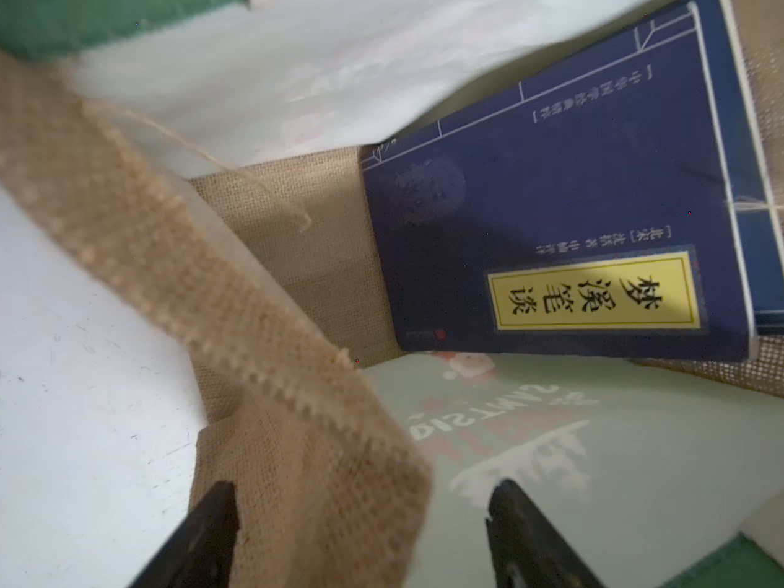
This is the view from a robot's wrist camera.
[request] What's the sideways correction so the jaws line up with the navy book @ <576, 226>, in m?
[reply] right: 0.10 m
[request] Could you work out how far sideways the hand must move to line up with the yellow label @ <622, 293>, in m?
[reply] right: 0.12 m
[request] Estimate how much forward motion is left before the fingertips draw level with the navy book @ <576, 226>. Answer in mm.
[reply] 118 mm
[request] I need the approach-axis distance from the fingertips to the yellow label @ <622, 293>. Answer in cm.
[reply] 10 cm
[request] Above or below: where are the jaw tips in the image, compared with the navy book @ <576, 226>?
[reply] below
